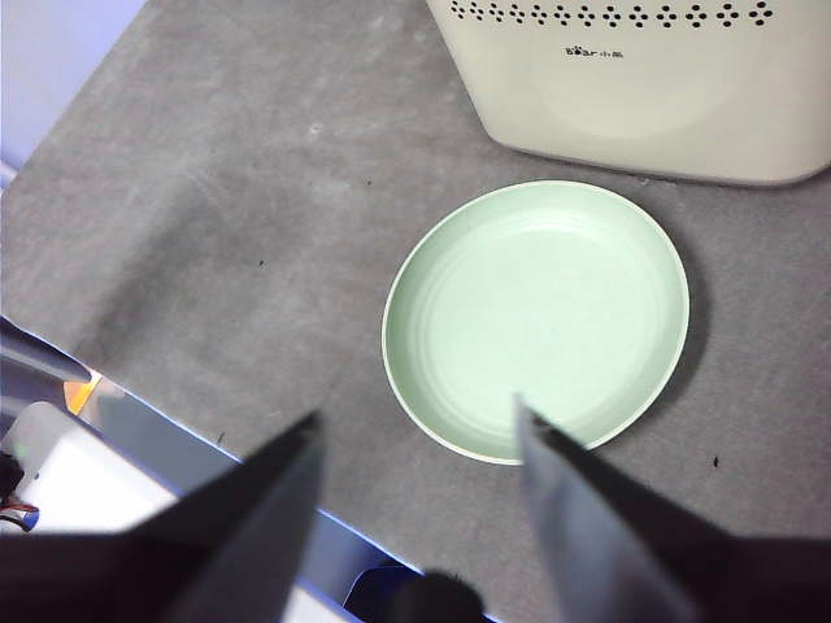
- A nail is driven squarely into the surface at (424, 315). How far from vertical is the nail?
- About 26 deg
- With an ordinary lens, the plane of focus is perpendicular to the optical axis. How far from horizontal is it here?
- About 35 deg
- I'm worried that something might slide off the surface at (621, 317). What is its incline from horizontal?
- About 2 deg
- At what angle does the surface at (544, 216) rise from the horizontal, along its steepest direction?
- About 27 deg
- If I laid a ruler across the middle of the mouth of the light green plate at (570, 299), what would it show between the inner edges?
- About 18.6 cm
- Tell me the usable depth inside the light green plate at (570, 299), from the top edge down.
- About 1.8 cm
